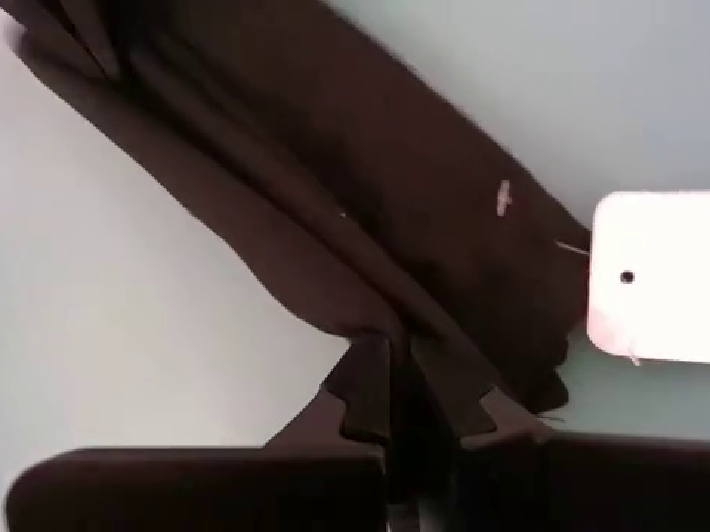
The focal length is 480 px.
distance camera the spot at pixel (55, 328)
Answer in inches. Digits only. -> 7.3
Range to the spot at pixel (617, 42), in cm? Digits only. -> 9.9
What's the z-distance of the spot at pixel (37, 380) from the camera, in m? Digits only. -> 0.192
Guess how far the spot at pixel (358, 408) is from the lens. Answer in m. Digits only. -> 0.067
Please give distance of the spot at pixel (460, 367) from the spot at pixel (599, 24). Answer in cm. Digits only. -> 7.8
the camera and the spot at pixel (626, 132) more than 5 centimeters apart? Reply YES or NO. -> YES
